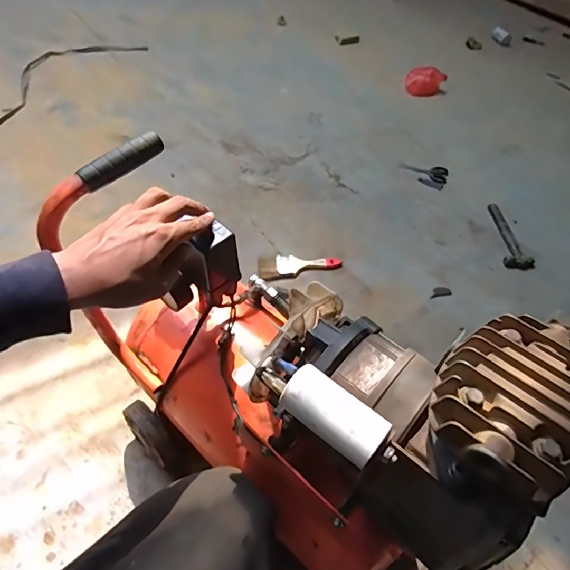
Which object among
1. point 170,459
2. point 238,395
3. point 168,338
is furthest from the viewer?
point 170,459

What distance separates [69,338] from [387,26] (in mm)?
2204

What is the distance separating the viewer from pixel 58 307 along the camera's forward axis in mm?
325

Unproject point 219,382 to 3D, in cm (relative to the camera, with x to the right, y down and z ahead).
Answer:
(-8.8, 13.0, 56.2)

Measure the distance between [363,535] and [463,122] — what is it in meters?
1.612

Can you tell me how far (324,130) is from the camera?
149.3 centimetres

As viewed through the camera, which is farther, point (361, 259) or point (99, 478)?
point (361, 259)

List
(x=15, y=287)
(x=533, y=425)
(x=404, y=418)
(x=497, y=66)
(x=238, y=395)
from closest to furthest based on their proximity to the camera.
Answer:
(x=533, y=425) < (x=15, y=287) < (x=404, y=418) < (x=238, y=395) < (x=497, y=66)

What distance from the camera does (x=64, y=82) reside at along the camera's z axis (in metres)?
1.574

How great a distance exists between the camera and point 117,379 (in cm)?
82.6

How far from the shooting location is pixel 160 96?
158.3 cm

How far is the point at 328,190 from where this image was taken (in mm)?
1268

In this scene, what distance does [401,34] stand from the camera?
7.002 ft

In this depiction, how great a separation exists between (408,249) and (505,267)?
0.256m

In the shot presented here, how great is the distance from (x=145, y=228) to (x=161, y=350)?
0.282 metres

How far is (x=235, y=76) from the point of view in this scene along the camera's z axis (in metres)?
1.694

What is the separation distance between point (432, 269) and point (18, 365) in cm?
97.1

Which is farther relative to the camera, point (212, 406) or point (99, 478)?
point (99, 478)

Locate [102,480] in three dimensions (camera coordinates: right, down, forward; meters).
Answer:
(-0.304, 0.325, 0.698)

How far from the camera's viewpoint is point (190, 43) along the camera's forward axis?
5.998 feet

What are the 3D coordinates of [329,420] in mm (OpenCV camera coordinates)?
(33, 102, 317)

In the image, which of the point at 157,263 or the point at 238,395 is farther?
the point at 238,395

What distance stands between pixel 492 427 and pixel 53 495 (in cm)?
71.1
